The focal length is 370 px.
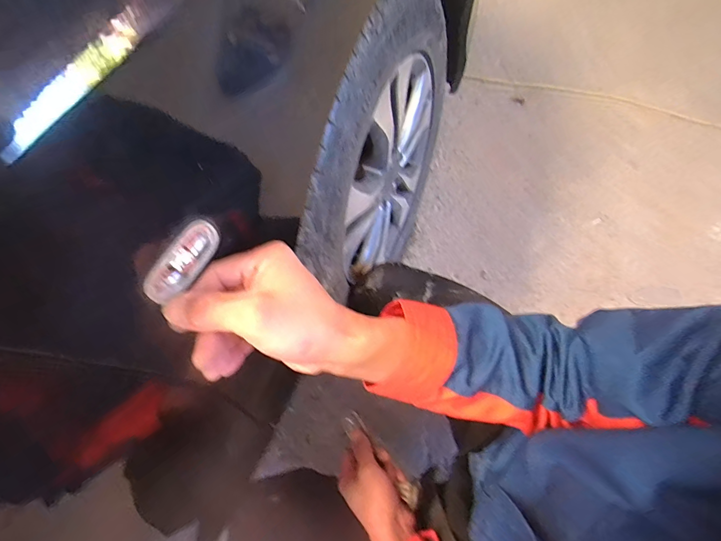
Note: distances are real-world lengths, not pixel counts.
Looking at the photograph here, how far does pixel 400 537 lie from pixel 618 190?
1.046m

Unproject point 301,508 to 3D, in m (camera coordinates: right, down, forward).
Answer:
(-0.087, 0.351, 0.543)

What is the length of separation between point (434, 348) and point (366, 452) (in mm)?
278

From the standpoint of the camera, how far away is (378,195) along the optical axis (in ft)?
2.297

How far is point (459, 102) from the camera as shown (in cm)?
119.2

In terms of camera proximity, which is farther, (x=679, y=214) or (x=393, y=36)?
(x=679, y=214)

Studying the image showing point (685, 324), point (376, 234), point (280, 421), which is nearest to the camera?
point (685, 324)

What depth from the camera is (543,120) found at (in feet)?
3.862

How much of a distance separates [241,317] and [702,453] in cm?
28.7

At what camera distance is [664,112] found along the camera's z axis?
112.9 cm

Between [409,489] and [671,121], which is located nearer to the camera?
[409,489]

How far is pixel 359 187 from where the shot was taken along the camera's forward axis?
585 millimetres

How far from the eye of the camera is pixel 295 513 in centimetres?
53.4

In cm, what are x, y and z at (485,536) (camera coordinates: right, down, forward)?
(11.8, 25.2, 34.8)

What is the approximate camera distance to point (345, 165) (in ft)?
1.542

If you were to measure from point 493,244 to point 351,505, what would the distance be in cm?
75.8

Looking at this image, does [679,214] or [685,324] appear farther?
[679,214]

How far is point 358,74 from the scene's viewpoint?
43.9 cm

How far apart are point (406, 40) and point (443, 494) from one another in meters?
0.645

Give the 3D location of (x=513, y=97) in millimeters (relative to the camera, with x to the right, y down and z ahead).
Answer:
(514, -583, 1237)

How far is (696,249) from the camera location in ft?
3.133

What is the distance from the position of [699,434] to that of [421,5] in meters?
0.600

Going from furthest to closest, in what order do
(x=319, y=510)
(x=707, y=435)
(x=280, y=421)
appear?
1. (x=280, y=421)
2. (x=319, y=510)
3. (x=707, y=435)
